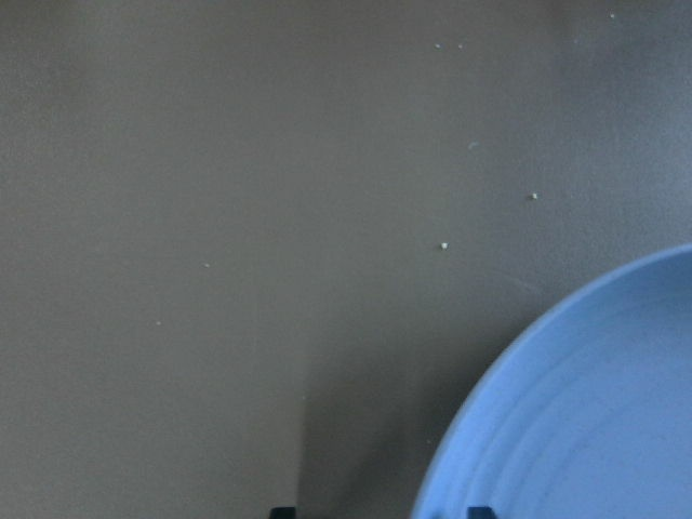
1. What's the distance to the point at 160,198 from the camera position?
about 16.9 centimetres
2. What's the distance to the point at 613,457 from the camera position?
about 16.4 centimetres
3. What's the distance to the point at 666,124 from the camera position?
about 18.5 centimetres
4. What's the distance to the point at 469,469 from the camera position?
about 15.4 centimetres
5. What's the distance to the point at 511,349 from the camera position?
about 15.3 centimetres
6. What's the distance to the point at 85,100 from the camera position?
about 17.2 centimetres
